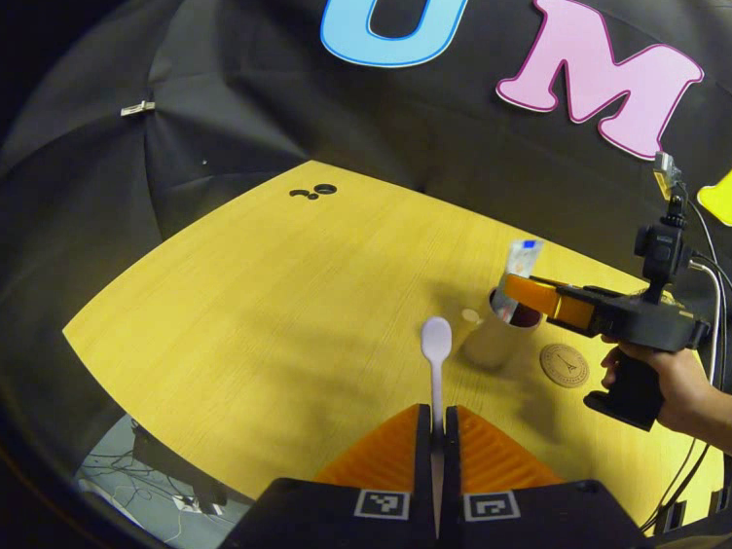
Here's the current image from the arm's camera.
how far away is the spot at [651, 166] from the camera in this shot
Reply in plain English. The spot at [651, 166] sits 0.39 m from the camera.
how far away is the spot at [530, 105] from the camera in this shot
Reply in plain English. The spot at [530, 105] sits 0.44 m from the camera.
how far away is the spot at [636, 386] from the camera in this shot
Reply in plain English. The spot at [636, 386] sits 0.17 m from the camera.
